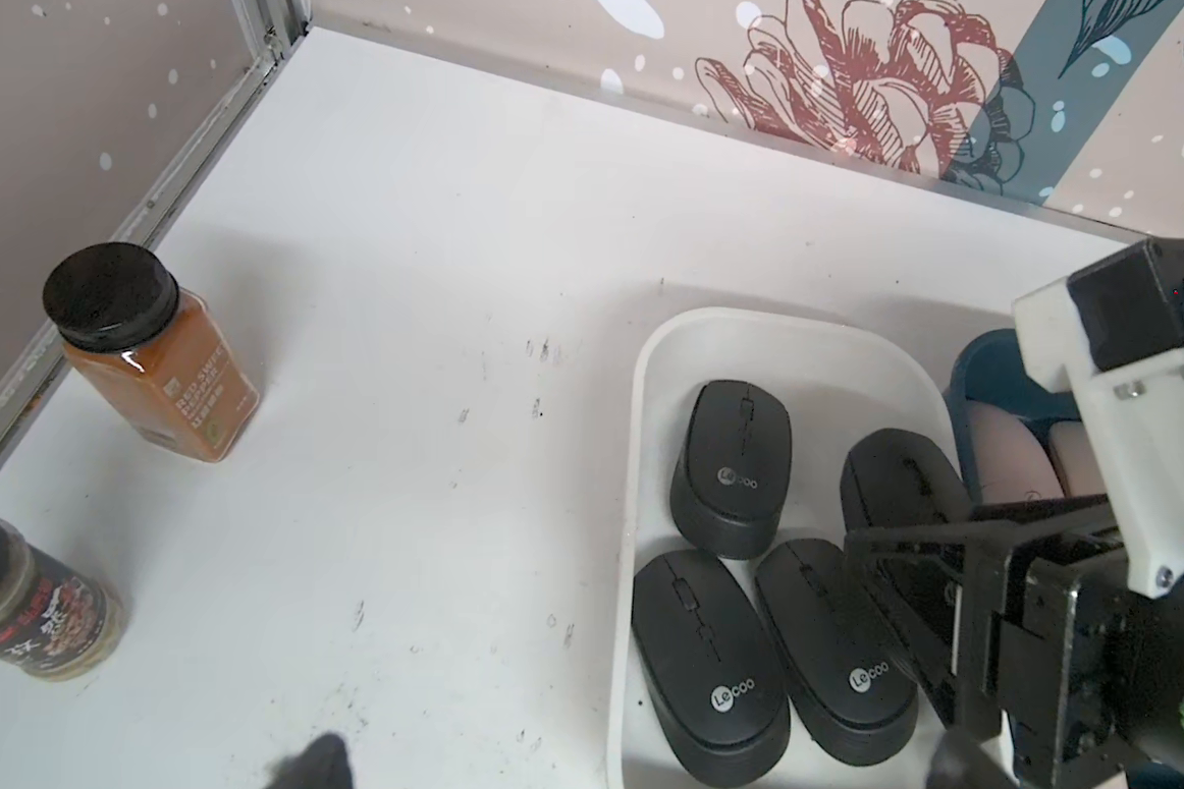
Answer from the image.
<question>How wide does the black mouse at pixel [711, 661] measure?</question>
<answer>2.3 inches</answer>
<question>Can you tell how far the black mouse at pixel [711, 661] is from the camera?</question>
<answer>12.0 inches</answer>
